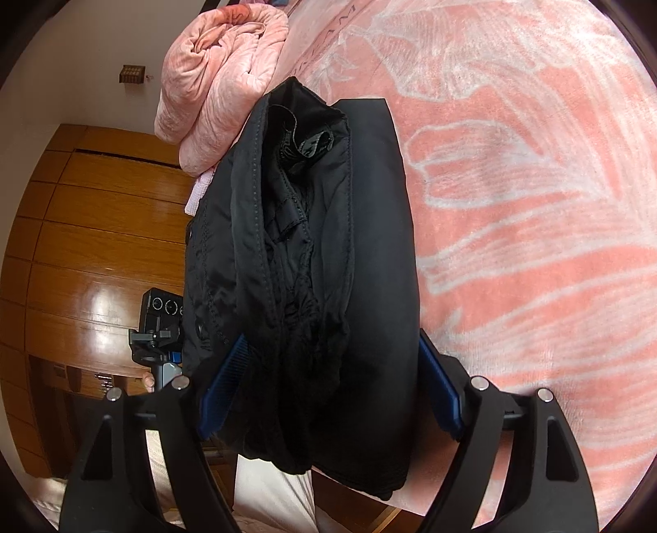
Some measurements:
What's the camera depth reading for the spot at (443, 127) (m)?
0.111
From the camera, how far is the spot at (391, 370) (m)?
0.091
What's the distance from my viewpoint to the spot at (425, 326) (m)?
0.110
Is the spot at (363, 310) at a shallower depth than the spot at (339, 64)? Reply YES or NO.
YES
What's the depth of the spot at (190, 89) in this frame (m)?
0.519
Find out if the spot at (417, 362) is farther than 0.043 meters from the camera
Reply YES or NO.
YES
